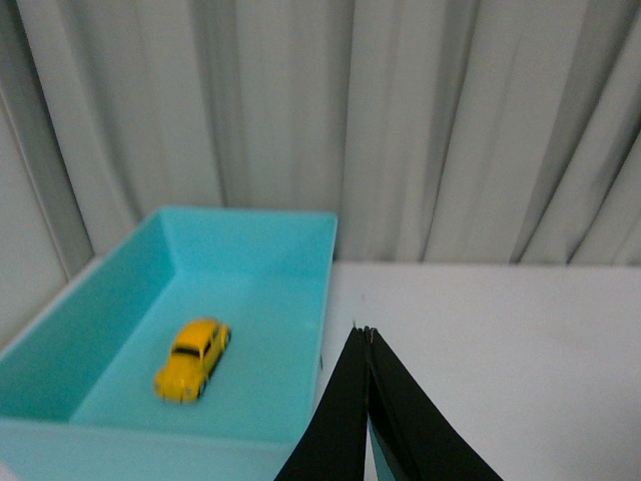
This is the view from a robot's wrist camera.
Tell me if the yellow beetle toy at (192,359) is nearer to the camera than 80 cm.
[A] No
[B] Yes
B
What's the depth to pixel (28,234)?
[A] 86.1 cm
[B] 48.7 cm
[C] 152.2 cm
[D] 268.9 cm
B
How far away does pixel (153,397) sit from the point where this was shot?
[A] 38.6 cm
[B] 81.8 cm
A
